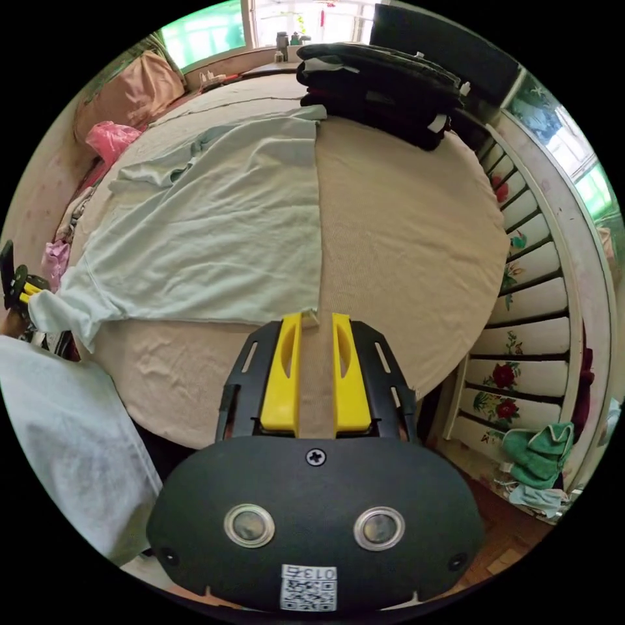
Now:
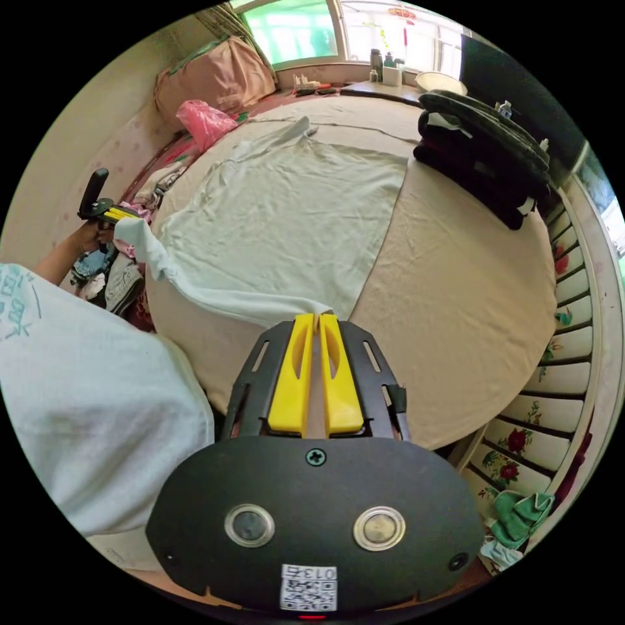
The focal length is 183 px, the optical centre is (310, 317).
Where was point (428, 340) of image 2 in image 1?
[335, 278]
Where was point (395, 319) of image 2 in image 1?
[285, 264]
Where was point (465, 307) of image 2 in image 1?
[380, 229]
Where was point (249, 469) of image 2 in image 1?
on the gripper
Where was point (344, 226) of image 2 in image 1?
[218, 187]
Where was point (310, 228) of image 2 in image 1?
[184, 202]
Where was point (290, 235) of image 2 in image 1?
[166, 215]
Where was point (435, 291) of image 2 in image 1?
[333, 220]
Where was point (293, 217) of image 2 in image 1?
[171, 198]
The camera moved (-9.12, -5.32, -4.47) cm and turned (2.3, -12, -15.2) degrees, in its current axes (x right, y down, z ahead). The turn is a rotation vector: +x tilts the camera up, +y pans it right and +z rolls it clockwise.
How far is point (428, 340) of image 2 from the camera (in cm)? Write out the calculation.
Match in image 1: (335, 278)
Lens distortion: too large to triangulate
Depth ≈ 22.7 cm
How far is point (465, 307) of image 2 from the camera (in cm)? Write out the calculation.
Match in image 1: (380, 229)
Lens distortion: too large to triangulate
Depth ≈ 22.5 cm
